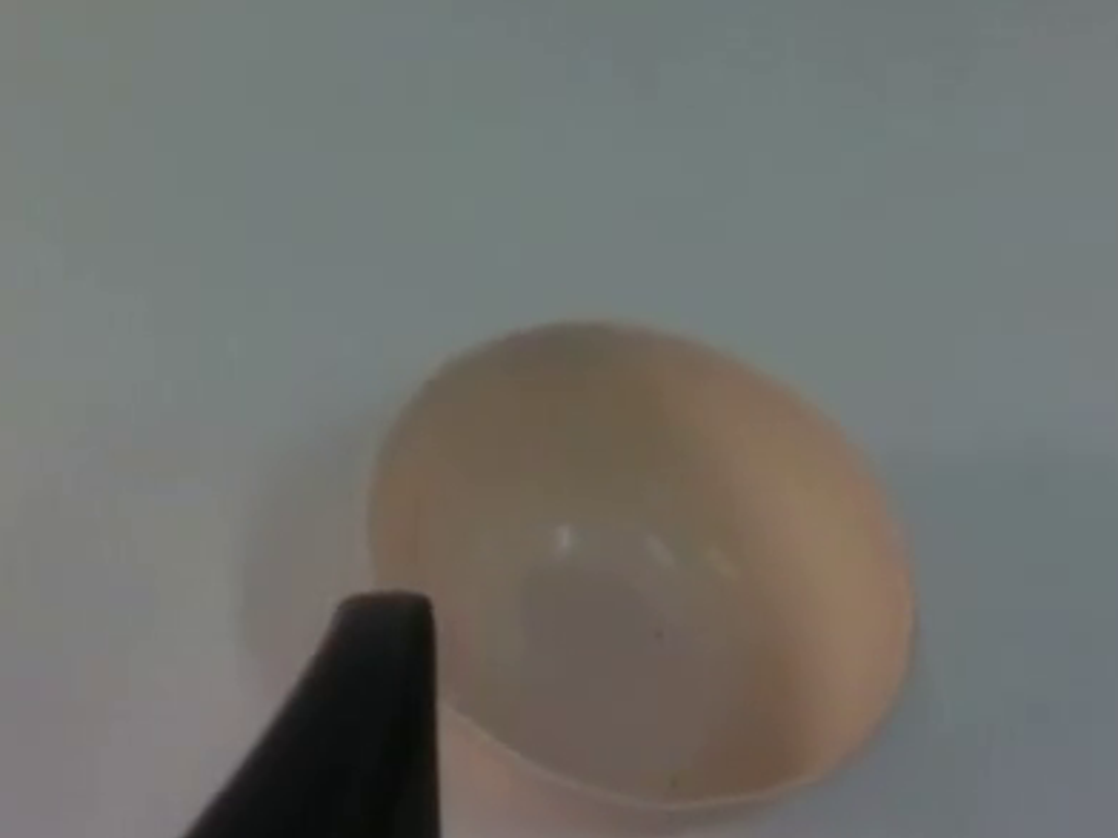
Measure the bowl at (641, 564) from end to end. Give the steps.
Actual size ≈ 14.9 cm
Opposite edges: (398, 418), (884, 714)
Apparent size = √((884 - 398)² + (714 - 418)²) = 569 px
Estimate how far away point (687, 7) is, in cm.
72.2
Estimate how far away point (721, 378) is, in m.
0.505
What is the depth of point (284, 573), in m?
0.500
